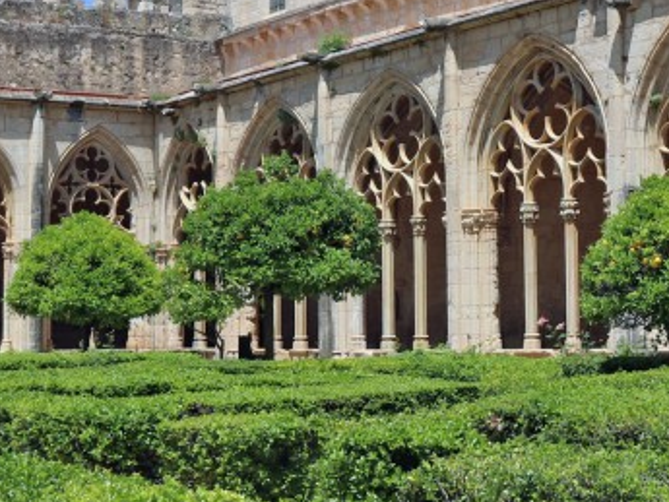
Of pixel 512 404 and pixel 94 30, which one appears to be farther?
pixel 94 30

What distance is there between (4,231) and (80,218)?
12.8 ft

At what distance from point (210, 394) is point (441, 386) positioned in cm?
171

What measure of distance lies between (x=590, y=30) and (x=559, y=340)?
3.95 metres

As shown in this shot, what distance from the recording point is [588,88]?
650 inches

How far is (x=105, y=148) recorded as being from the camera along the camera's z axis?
25.2m

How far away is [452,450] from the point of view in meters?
7.57

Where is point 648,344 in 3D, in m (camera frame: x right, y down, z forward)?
(3.35, 0.98, 15.43)

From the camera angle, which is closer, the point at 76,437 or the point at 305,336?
the point at 76,437

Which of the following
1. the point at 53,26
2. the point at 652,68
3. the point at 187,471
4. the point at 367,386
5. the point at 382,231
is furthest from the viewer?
the point at 53,26

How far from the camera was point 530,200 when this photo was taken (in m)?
17.6

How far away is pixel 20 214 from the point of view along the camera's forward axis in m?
24.0

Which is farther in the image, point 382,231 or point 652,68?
point 382,231

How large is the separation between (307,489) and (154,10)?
20.2 metres

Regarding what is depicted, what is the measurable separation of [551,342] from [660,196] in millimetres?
5062

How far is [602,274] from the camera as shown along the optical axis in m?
13.3

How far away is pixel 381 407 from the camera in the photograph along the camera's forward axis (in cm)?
980

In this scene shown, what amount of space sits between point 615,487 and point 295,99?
52.3 feet

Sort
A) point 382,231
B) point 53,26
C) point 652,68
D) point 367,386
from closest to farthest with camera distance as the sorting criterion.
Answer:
point 367,386, point 652,68, point 382,231, point 53,26

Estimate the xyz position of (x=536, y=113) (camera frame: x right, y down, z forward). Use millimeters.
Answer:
(2506, -1717, 17679)

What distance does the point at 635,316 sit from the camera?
13866mm

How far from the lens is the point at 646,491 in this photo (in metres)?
5.99

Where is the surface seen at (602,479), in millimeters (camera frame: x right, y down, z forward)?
(1138, 969, 6207)
